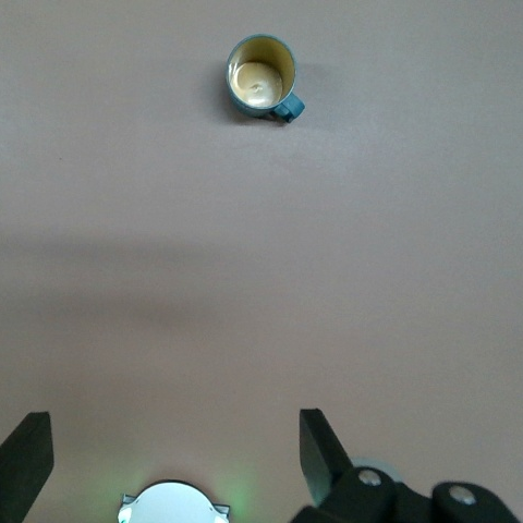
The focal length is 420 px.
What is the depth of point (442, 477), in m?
0.674
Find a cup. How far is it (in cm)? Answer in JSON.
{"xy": [262, 68], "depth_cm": 56.7}
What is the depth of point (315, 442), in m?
0.127
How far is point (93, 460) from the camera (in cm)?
70.4
